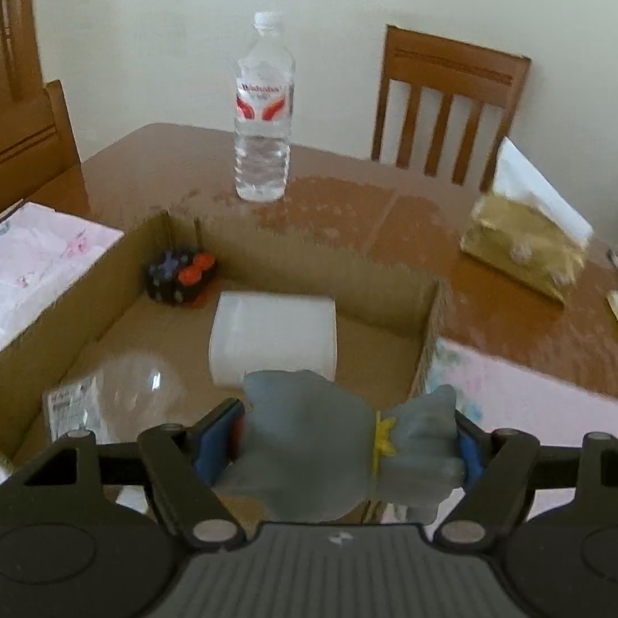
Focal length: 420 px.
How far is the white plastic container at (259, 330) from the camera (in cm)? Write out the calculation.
Actual span ≈ 8.3 cm
Edges: (210, 339), (336, 339)
Span in the image = 336 - 210 = 126 px
Depth = focal length · actual span / span in the image = 420 · 8.3 / 126 = 27.7 cm
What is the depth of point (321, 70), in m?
1.09
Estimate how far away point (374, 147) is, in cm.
113.0
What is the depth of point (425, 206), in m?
0.50
